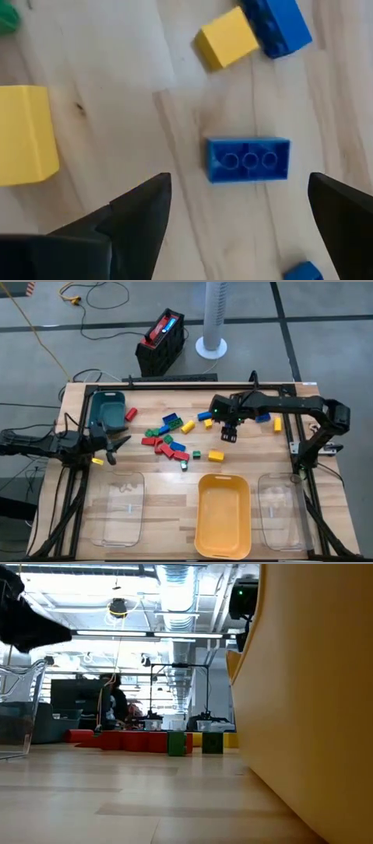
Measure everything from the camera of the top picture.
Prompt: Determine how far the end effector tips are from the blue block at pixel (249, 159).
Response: The gap from the gripper tips to the blue block at pixel (249, 159) is around 88 millimetres.

